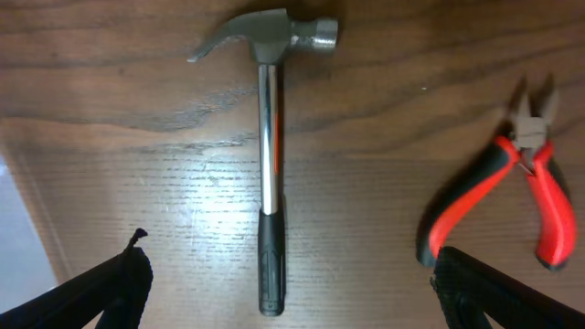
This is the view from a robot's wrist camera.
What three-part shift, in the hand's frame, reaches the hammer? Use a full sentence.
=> My fingers reach the hammer once I move 0.6 centimetres to the left, 6.8 centimetres up and 6.6 centimetres forward.
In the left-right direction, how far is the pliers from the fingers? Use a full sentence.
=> I need to move sideways to line up with the pliers, and the move is 11.3 centimetres to the right.
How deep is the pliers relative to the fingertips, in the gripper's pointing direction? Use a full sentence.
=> The forward offset of the pliers from the gripper's fingertips along the tool axis is 6.3 centimetres.
